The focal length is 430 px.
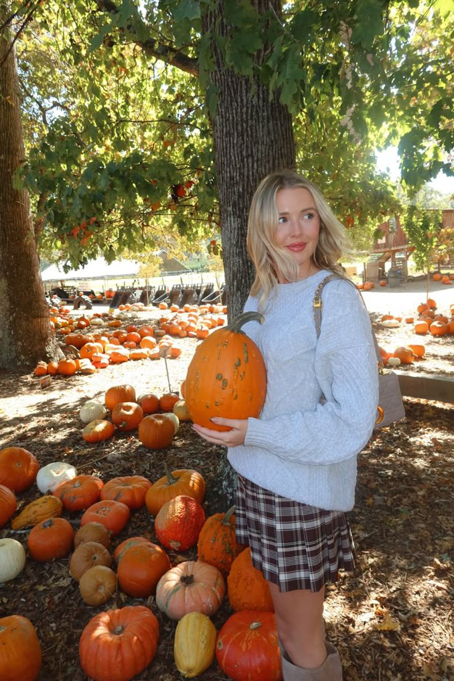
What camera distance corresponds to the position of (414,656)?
2.16 metres

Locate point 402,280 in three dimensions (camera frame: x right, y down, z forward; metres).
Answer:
(10.28, -3.52, 25.05)

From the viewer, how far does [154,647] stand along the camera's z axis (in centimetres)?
218

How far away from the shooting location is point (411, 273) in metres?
32.1

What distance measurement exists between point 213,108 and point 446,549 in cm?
322

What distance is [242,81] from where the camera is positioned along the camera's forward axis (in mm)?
2904

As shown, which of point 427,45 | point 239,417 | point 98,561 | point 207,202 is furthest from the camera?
point 427,45

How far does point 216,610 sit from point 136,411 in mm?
2898

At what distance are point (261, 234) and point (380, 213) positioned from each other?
4704 mm

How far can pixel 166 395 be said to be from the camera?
5.50 meters

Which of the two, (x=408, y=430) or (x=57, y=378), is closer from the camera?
(x=408, y=430)

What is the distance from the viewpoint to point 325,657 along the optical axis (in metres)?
1.76

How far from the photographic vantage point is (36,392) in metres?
6.93

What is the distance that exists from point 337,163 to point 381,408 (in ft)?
12.5

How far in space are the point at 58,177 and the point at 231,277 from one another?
218 centimetres

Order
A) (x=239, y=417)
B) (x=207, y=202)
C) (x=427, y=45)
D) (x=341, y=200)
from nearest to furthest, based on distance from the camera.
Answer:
(x=239, y=417) < (x=207, y=202) < (x=341, y=200) < (x=427, y=45)

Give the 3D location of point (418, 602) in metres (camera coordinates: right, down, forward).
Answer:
(1.10, 1.51, 2.46)

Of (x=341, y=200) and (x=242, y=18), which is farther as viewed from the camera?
(x=341, y=200)

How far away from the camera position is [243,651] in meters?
2.05

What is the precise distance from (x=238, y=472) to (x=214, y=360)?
0.51 metres

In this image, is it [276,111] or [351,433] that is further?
[276,111]

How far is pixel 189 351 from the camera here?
31.6ft

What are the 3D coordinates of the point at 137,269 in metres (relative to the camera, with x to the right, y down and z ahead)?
(-5.70, -4.56, 27.36)
